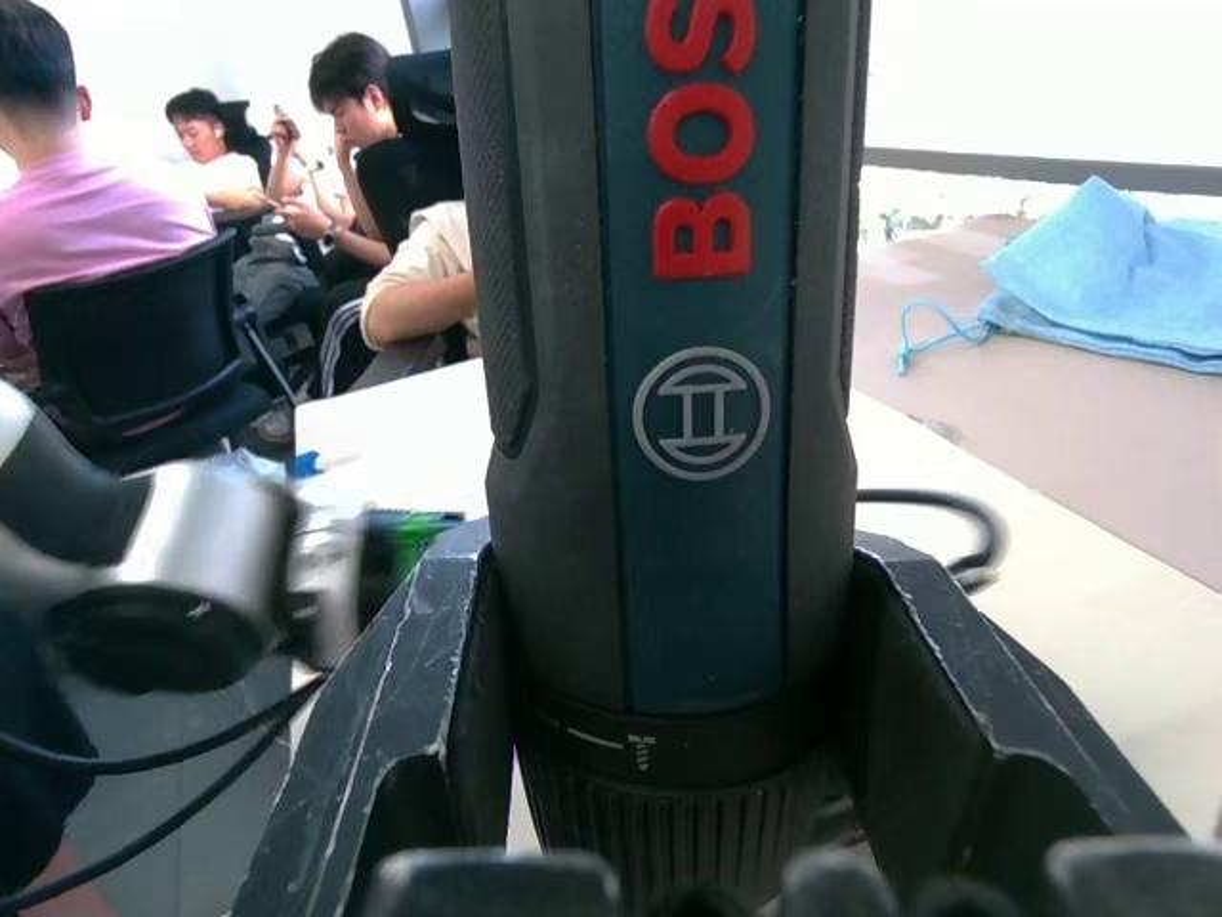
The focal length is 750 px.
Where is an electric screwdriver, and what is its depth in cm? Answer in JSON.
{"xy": [663, 148], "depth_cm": 5.7}
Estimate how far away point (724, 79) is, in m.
0.057
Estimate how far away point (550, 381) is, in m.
0.064
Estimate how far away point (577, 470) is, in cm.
6.5
